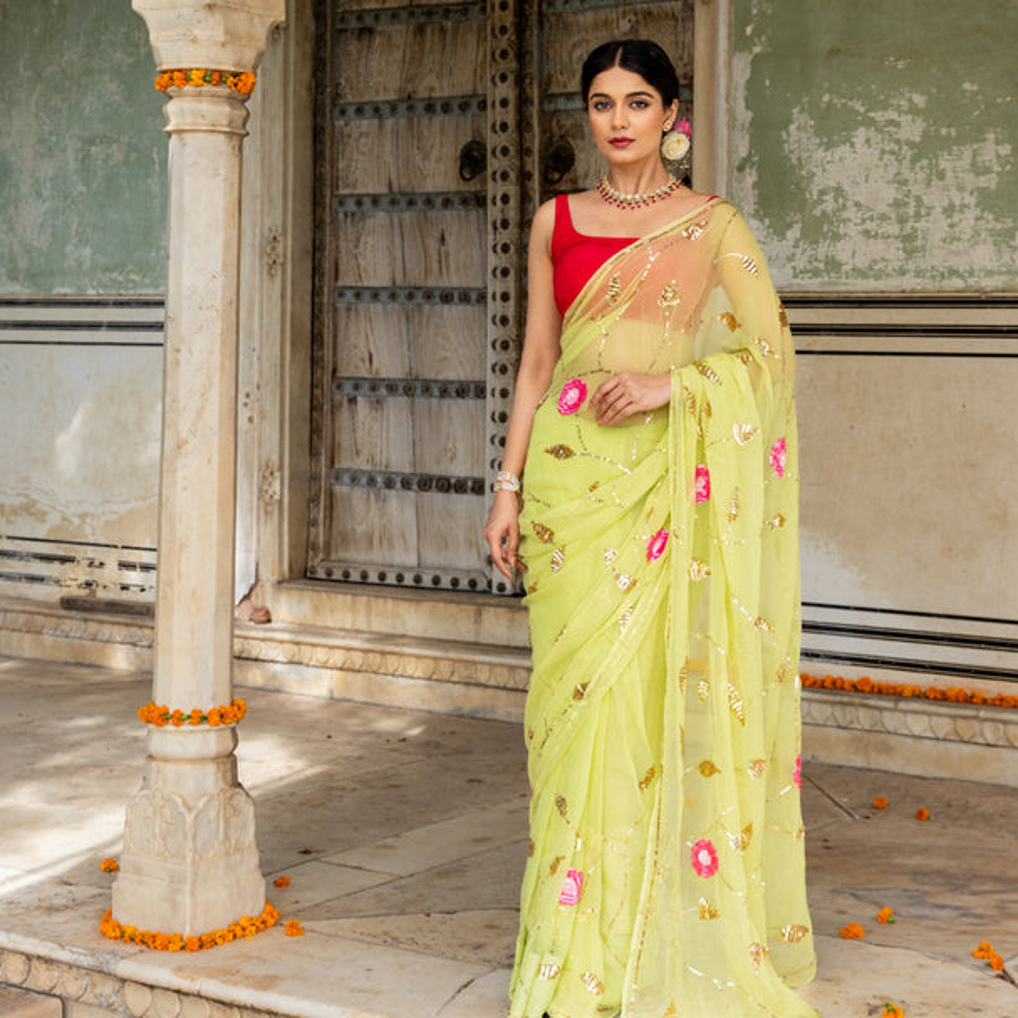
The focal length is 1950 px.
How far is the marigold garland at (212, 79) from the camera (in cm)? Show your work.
Edge pixels: (154, 79), (255, 85)
True span ≈ 21.8 cm
Span in the image = √((255 − 154)² + (85 − 79)²) = 101 px
Distance from the camera = focal length × true span ÷ span in the image = 1950 × 21.8 ÷ 101 = 420.9 cm
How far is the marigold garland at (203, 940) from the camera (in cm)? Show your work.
Edge pixels: (99, 932), (277, 924)
True span ≈ 36.1 cm
Span in the image = √((277 − 99)² + (932 − 924)²) = 178 px
Distance from the camera = focal length × true span ÷ span in the image = 1950 × 36.1 ÷ 178 = 395.5 cm
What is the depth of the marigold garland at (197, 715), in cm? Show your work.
Edge pixels: (138, 717), (246, 712)
True span ≈ 22.9 cm
Span in the image = √((246 − 138)² + (717 − 712)²) = 108 px
Distance from the camera = focal length × true span ÷ span in the image = 1950 × 22.9 ÷ 108 = 413.5 cm
